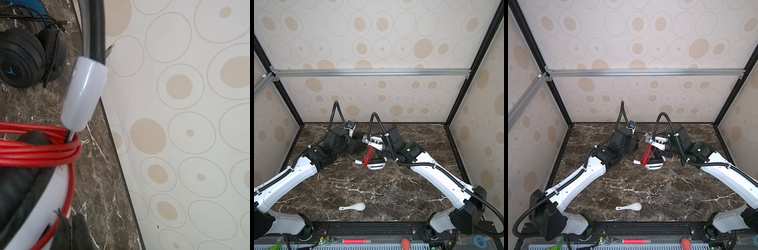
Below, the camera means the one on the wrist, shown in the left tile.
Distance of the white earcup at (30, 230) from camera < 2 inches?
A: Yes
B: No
B
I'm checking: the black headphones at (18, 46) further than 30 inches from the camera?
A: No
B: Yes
A
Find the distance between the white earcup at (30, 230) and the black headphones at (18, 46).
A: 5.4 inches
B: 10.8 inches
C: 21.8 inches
B
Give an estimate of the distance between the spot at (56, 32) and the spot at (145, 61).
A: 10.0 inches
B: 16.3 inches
A
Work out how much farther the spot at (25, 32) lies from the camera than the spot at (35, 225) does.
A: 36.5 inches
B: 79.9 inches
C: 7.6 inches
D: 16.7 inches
C
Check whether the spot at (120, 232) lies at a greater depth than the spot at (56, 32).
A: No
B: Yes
B
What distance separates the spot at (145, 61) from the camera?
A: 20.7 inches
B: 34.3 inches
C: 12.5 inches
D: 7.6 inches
A
